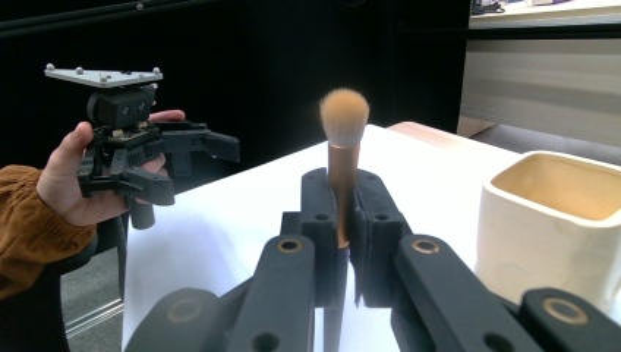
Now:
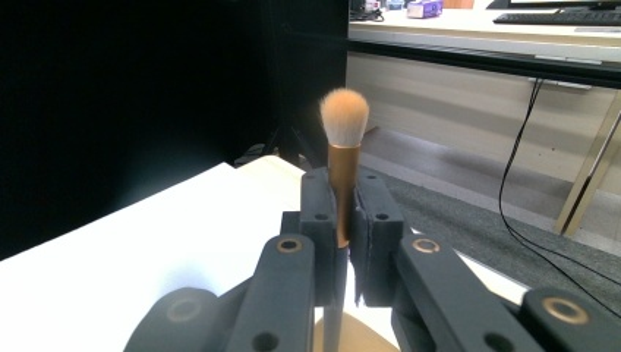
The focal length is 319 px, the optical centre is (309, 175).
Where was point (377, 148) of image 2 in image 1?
hidden
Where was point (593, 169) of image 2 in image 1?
out of view
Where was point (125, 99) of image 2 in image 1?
[266, 93]
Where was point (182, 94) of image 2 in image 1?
[309, 90]
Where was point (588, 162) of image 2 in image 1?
out of view
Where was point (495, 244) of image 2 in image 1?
out of view
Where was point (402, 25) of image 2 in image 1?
[525, 12]
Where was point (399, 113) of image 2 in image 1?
[520, 107]
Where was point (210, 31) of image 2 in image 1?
[335, 34]
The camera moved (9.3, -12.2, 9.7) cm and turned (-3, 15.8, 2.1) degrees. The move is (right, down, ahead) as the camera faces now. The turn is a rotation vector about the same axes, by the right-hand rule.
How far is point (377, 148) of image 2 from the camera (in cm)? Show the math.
Match in image 1: hidden, so can't triangulate
Depth ≈ 190.2 cm
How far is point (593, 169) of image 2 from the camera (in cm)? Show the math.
Match in image 1: out of view, so can't triangulate
Depth ≈ 107.1 cm
